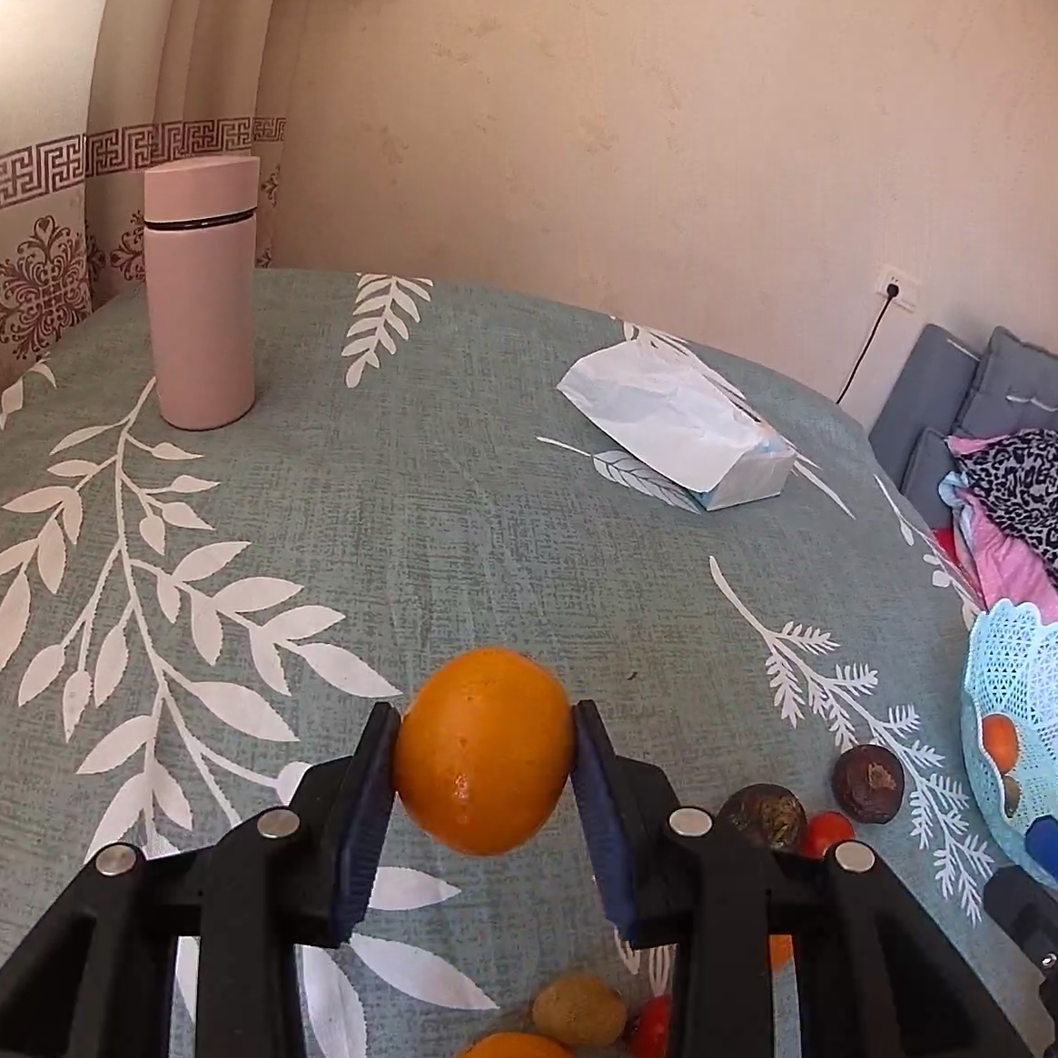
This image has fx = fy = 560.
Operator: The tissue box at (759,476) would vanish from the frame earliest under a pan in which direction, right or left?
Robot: left
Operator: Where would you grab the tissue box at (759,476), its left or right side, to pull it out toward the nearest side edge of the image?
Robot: right
